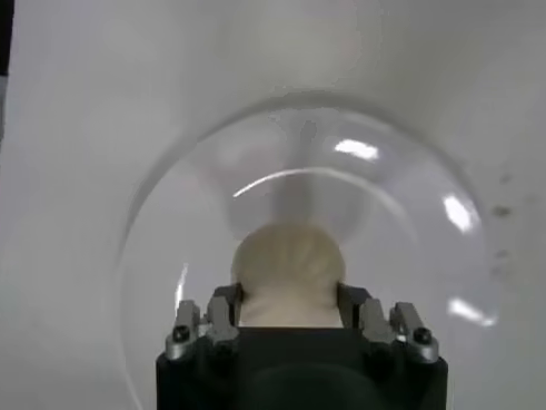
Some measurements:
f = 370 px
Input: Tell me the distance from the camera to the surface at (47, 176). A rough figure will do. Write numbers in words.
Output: Thirty-one centimetres
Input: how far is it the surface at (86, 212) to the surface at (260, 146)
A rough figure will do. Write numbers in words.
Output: Sixteen centimetres
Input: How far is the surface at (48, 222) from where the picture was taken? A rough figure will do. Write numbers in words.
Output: Thirty-one centimetres
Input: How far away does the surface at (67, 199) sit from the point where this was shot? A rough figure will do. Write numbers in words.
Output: Thirty-two centimetres
